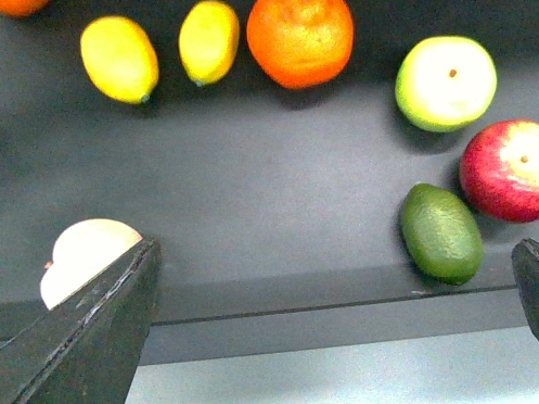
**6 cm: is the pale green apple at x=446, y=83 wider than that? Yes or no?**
Yes

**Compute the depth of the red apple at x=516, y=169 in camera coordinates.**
33.6 cm

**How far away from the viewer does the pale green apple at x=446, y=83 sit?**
36.2 cm

